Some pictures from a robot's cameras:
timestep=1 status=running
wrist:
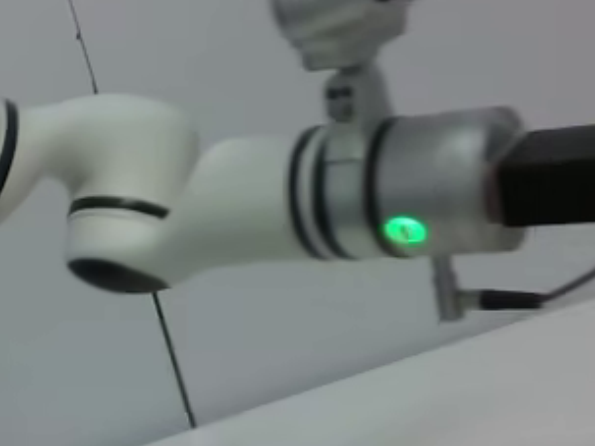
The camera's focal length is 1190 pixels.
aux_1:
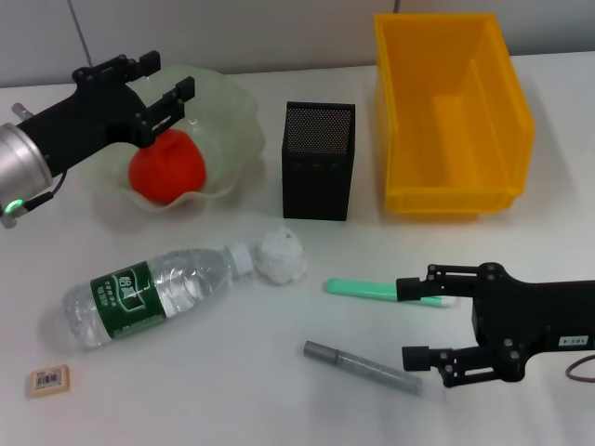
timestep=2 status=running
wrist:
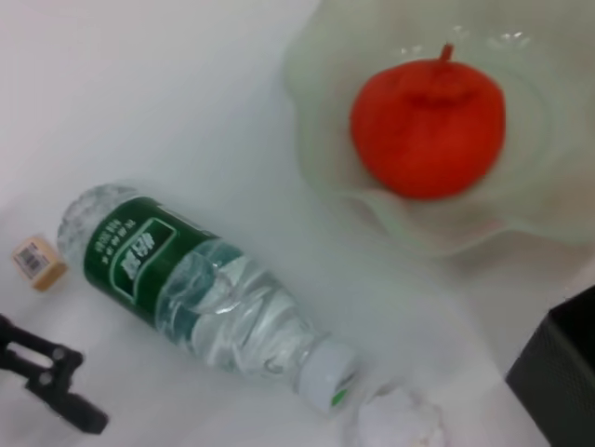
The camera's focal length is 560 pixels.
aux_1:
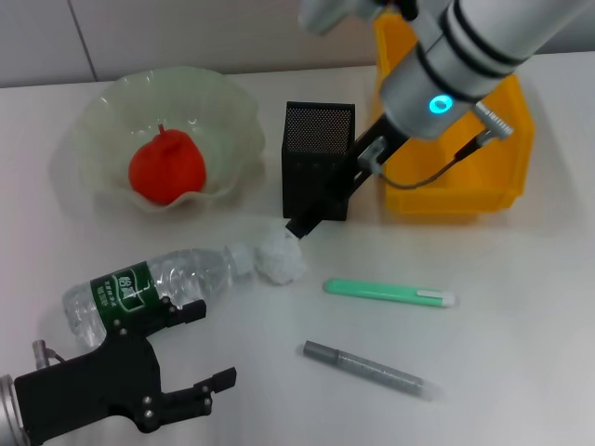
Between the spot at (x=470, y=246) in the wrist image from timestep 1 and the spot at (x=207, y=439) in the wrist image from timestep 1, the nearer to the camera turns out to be the spot at (x=470, y=246) in the wrist image from timestep 1.
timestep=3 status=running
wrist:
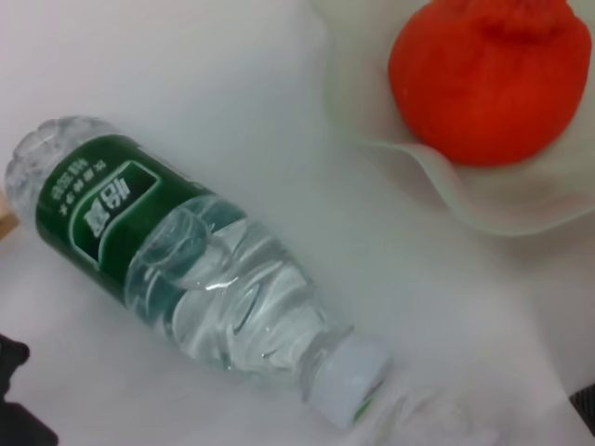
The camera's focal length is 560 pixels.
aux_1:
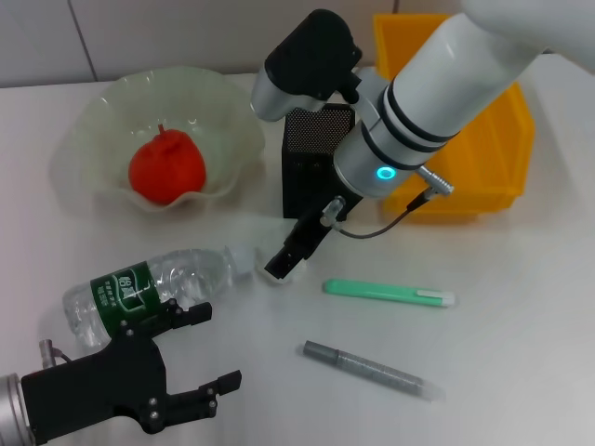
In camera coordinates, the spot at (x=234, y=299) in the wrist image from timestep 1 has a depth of 89.5 centimetres.
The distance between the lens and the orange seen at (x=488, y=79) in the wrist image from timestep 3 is 22.8 centimetres.
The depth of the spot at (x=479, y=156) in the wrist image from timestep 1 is 49.1 centimetres.
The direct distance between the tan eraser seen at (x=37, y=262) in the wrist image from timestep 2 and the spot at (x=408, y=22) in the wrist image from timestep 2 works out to 27.9 centimetres.
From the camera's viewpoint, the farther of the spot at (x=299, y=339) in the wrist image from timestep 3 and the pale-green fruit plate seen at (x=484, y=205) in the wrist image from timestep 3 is the pale-green fruit plate seen at (x=484, y=205) in the wrist image from timestep 3.
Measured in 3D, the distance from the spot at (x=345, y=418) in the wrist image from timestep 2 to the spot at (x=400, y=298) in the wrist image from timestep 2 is 7.0 centimetres.
